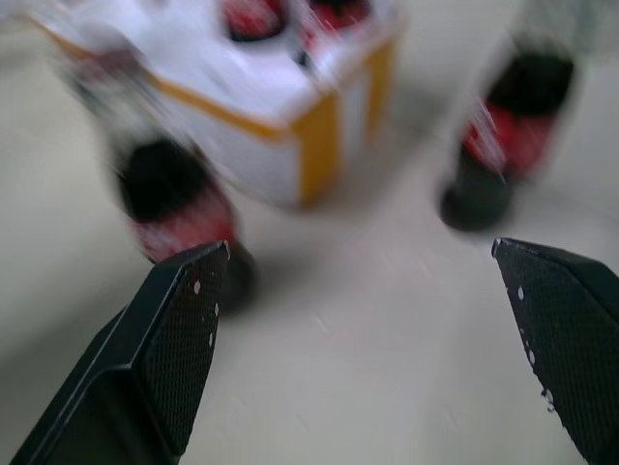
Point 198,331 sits 7.8 cm from the camera.
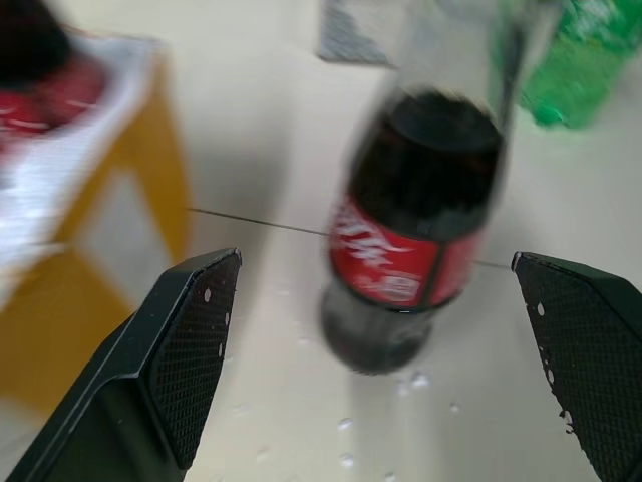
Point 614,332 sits 6.6 cm from the camera.
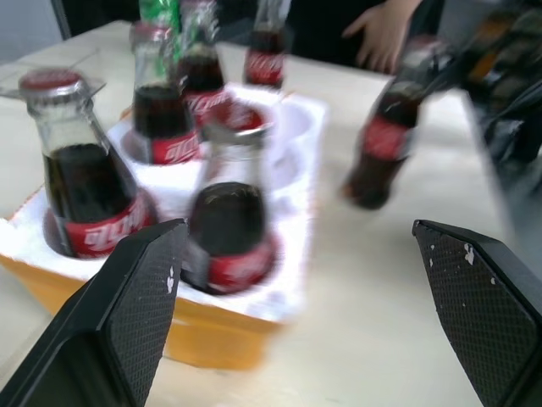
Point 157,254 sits 7.7 cm from the camera.
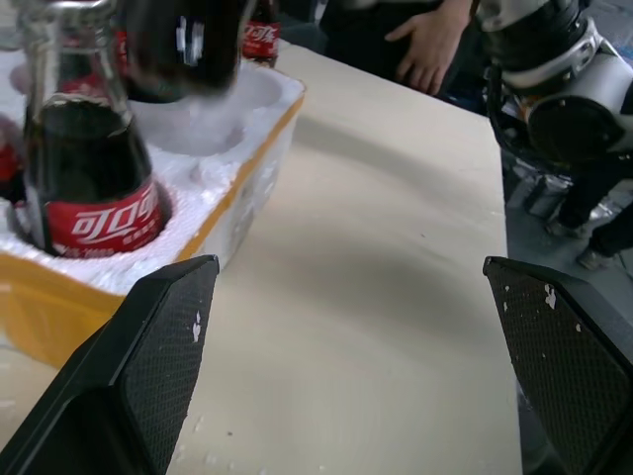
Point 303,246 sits 32.4 cm from the camera.
